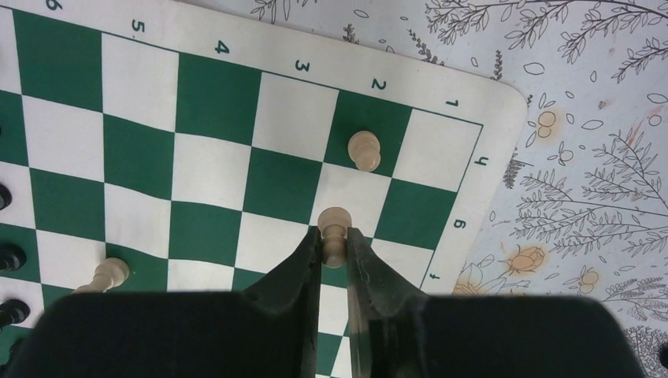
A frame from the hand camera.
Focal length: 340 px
Depth estimate for the spot at pixel (273, 184), please.
Approx. 179mm.

What is the Euclidean distance between the spot at pixel (157, 156) and the spot at pixel (250, 171)?
Approx. 47mm.

Please verify whether the lens is less than 400mm from the spot at pixel (425, 53).
Yep.

Give the depth of the spot at pixel (61, 53) relative to the camera.
Approx. 153mm.

If I'm looking through this camera, how far away is the spot at pixel (157, 156)?
Approx. 172mm.

distance from camera to the spot at pixel (348, 135)?
Approx. 170mm.

What depth does the camera see the spot at pixel (250, 171) at?
Approx. 176mm.

